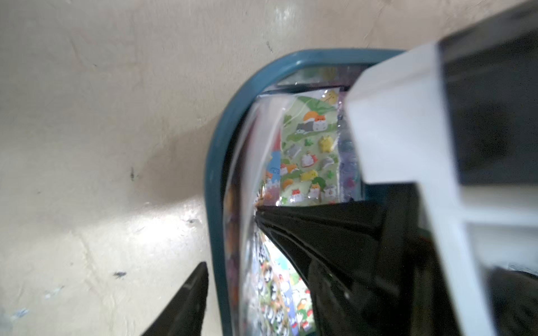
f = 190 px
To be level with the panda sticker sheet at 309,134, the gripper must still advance 8.0 cm.
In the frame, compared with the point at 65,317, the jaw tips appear higher.
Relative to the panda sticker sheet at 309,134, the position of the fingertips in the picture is lower.
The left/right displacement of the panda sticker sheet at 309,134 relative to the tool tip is 3.9 cm to the right.
